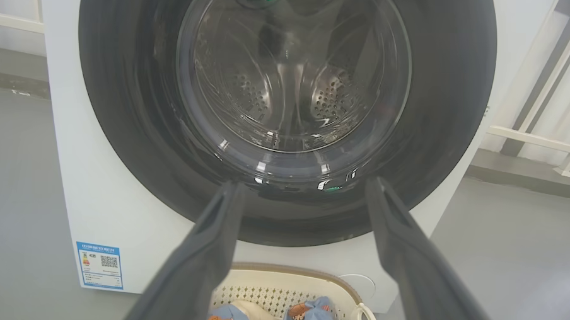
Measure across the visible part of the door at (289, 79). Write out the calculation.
True size ≈ 47.4 cm
Opposite edges: (85, 79), (492, 79)
Apparent size = 492 - 85 = 407 px
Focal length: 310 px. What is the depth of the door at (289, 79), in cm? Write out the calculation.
Depth = focal length × true size / apparent size = 310 × 47.4 / 407 = 36.1 cm
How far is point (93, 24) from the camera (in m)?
0.323
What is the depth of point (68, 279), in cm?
56.5
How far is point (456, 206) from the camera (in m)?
1.189
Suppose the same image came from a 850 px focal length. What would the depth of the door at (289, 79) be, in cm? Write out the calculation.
Depth = focal length × true size / apparent size = 850 × 47.4 / 407 = 99.0 cm
